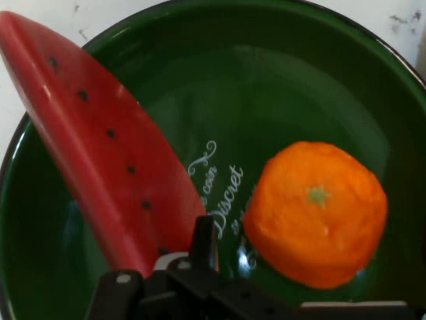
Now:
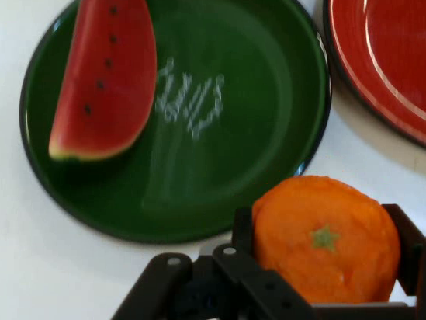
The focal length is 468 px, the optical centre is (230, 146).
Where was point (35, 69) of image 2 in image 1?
[16, 163]
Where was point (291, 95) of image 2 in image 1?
[399, 203]
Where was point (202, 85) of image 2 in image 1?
hidden
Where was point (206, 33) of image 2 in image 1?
[262, 104]
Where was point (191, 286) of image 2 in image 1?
on the gripper
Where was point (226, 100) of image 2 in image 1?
hidden
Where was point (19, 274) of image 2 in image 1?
out of view
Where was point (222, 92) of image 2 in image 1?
hidden
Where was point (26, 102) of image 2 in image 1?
[2, 216]
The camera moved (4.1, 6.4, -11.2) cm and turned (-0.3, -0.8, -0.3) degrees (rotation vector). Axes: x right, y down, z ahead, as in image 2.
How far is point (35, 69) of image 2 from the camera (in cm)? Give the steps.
Match in image 1: (16, 163)
Lens distortion: small
Corrected for the turn = (16, 163) rotated by (0.3, 0.8, 0.3) degrees = (24, 159)
Disparity in y = 159 - 69 = 90 px
Pixels from centre = 159 - 146 = 13 px
Depth = (focal length * move down - pixels from centre * move ahead) / disparity = (468 * 6.4 - 13 * (-11.2)) / 90 = (2995.2 - (-145.6)) / 90 = 3140.8 / 90 = 34.9 cm
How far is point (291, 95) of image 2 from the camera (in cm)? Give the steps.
Match in image 1: (399, 203)
Lens distortion: small
Corrected for the turn = (399, 203) rotated by (0.3, 0.8, 0.3) degrees = (406, 202)
Disparity in x = 406 - 291 = 115 px
Pixels from centre = 406 - 230 = 176 px
Depth = (focal length * move right - pixels from centre * move ahead) / disparity = (468 * 4.1 - 176 * (-11.2)) / 115 = (1918.8 - (-1971.2)) / 115 = 3890 / 115 = 33.8 cm
